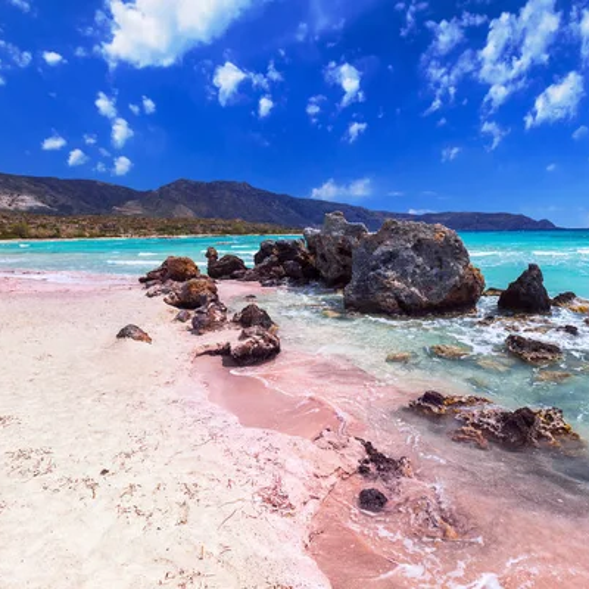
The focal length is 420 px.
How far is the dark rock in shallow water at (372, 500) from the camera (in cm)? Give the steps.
Opposite edges: (357, 499), (388, 499)
True size ≈ 29.8 cm
Size in the image = 388 - 357 = 31 px
Distance from the camera = focal length · true size / size in the image = 420 · 29.8 / 31 = 403.7 cm
